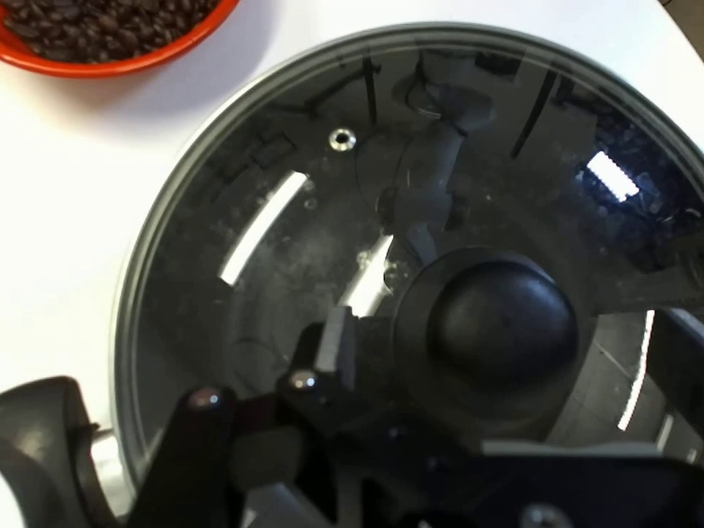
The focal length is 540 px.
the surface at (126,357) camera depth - 20 cm
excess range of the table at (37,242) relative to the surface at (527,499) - 23 cm
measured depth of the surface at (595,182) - 23 cm
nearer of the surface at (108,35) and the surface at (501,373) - The surface at (501,373)
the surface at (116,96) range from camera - 32 cm
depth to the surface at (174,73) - 32 cm
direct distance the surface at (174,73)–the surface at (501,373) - 27 cm
